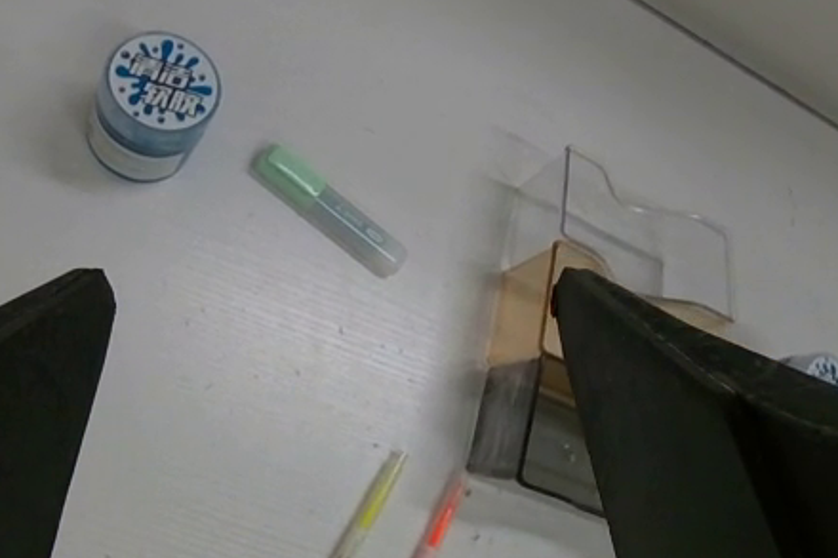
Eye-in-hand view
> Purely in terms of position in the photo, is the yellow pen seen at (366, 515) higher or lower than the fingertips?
lower
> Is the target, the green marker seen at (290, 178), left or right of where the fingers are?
left
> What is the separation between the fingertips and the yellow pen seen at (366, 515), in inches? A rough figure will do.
13 in
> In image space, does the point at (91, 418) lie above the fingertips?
no
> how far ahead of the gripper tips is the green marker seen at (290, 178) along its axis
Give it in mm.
233 mm
